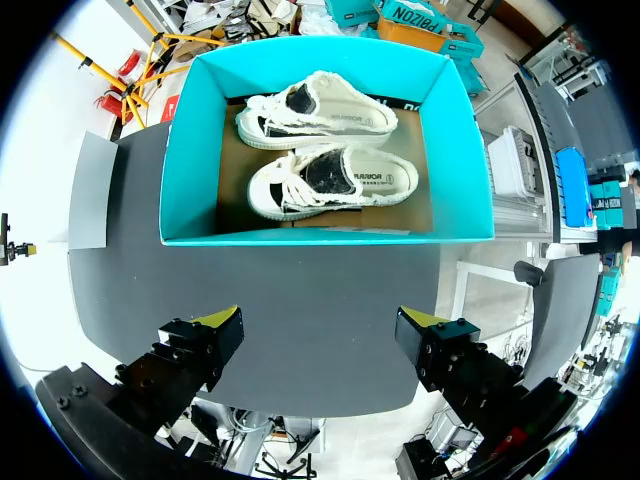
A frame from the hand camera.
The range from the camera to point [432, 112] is 288 mm.
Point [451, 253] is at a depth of 1076 mm.
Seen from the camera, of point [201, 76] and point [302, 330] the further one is point [302, 330].
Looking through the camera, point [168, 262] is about 348 mm away.
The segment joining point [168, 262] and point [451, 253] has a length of 1305 mm.
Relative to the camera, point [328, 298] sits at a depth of 352 mm.
